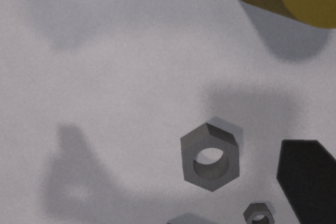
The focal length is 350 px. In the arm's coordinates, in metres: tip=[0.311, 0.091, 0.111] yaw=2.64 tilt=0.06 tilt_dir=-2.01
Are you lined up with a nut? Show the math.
Nut: at (216, 170)
Spot straight below the gripper: (133, 79)
Error right in the image: about 0.040 m
Error up in the image: about -0.043 m
Image right, in the arm's axes = (cos(yaw), sin(yaw)) = (cos(2.64), sin(2.64)) = (-0.877, 0.481)
Image up, in the arm's axes = (-sin(yaw), cos(yaw)) = (-0.481, -0.877)
Move = error right * image right + error up * image up = 0.040 * (-0.877, 0.481) + (-0.043) * (-0.481, -0.877) = (-0.014, 0.057) m
New position = tip + move = (0.311, 0.091) + (-0.014, 0.057) = (0.297, 0.148) m
Length of the move = sqrt((-0.014)^2 + 0.057^2) = 0.059 m
Lined up (within 0.02 m)? 0.059 >= 0.02, so no
